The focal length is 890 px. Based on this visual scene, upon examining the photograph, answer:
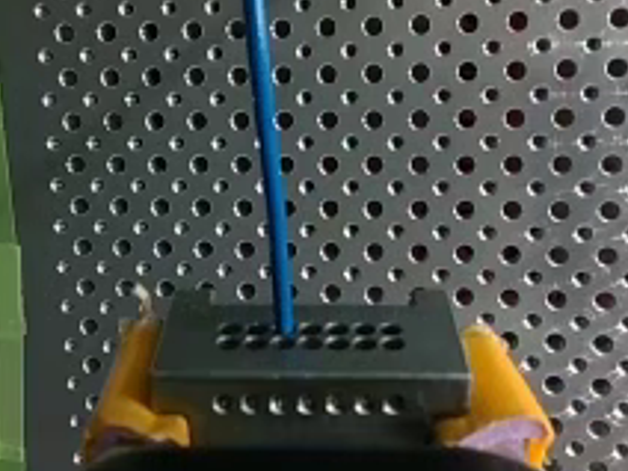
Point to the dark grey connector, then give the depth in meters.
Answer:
(312, 362), 0.115 meters

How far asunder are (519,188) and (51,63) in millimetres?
218

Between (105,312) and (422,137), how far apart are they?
174 mm

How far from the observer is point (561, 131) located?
0.380 meters

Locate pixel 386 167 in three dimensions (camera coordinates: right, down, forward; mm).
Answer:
(32, -30, 394)

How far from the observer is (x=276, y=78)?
39.7 centimetres

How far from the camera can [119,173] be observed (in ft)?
1.357

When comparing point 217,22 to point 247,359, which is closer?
point 247,359

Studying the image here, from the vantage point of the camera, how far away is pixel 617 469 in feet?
1.347

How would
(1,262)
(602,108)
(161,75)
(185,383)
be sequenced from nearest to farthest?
1. (185,383)
2. (602,108)
3. (161,75)
4. (1,262)

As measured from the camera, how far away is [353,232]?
0.407 metres

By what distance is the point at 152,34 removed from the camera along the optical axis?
1.316 ft

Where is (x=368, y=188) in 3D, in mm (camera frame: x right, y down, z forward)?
(24, -21, 398)

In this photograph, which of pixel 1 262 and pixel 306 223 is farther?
pixel 1 262

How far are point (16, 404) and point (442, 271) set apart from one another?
8.87 inches

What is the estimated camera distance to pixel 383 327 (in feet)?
0.401

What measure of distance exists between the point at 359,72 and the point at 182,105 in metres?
0.082

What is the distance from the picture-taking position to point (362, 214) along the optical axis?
0.401 meters

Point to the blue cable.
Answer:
(262,81)
